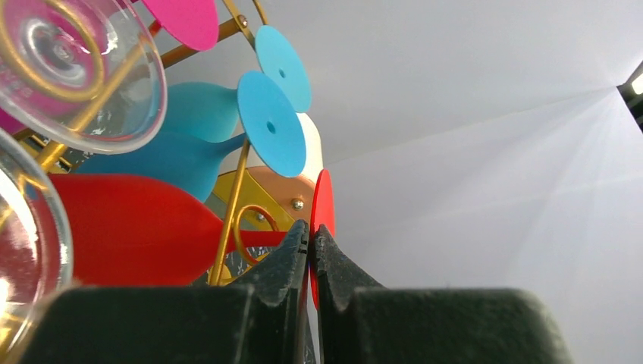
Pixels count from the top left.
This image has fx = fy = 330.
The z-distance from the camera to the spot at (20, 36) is 8.7 centimetres.
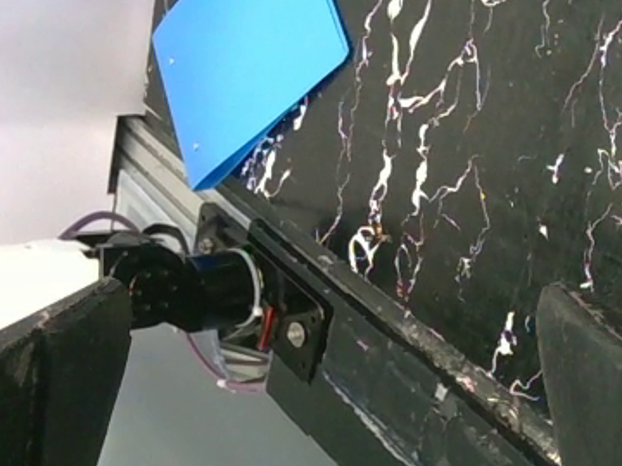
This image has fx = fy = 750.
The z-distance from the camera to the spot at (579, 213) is 37.6 centimetres.
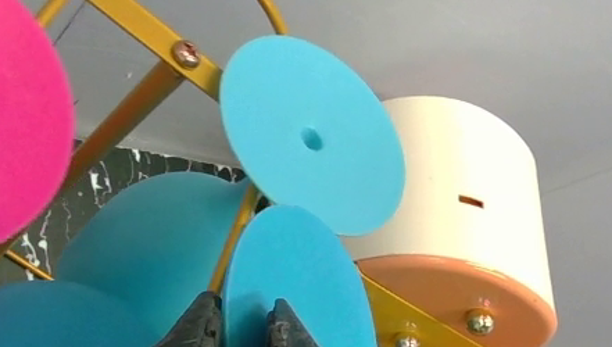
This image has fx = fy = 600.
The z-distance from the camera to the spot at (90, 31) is 43.5 centimetres.
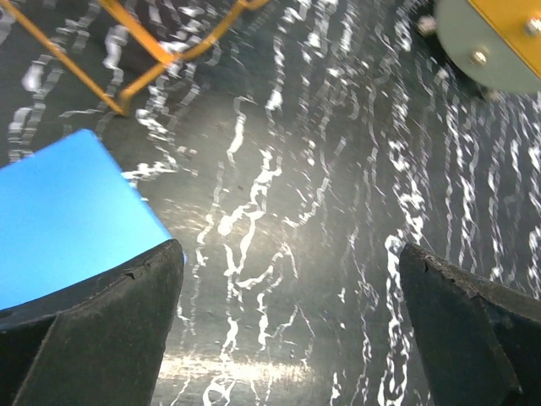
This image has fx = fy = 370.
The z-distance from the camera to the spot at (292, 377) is 38.9 centimetres.
